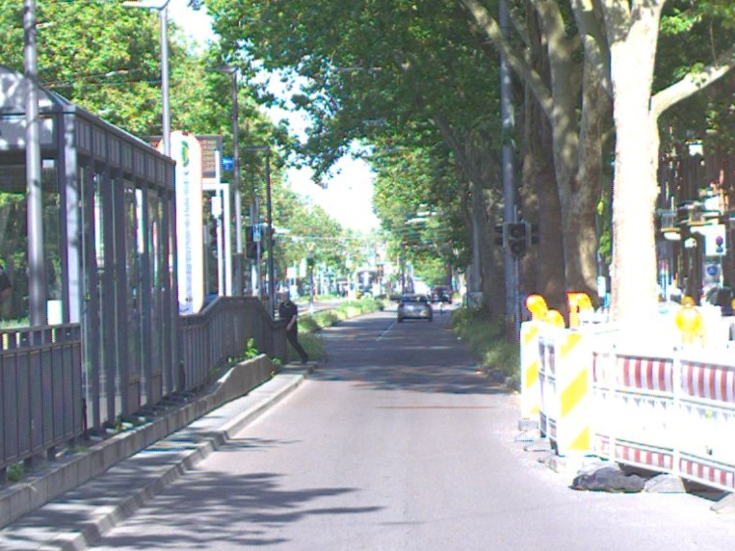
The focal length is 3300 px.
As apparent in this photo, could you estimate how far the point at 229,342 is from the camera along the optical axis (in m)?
40.0

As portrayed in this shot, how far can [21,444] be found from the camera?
67.0ft

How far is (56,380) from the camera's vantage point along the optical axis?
22251 mm

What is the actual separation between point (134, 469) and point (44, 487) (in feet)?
17.0

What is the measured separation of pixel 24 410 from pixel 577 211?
48732 mm

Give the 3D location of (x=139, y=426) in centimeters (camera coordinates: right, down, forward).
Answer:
(-188, 123, 2720)

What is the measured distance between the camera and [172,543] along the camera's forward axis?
774 inches

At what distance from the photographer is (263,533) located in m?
20.6

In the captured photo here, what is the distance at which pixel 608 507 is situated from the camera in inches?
899

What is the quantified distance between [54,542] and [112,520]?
1.76m

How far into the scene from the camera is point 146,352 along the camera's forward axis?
29132 mm

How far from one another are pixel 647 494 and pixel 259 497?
2.89m

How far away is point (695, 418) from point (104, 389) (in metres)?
4.54

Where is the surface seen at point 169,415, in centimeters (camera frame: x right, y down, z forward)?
(-182, 127, 3024)

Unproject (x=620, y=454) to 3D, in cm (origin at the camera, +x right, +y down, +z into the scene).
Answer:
(214, 150, 2788)

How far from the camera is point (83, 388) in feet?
77.9

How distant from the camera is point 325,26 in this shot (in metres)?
79.1
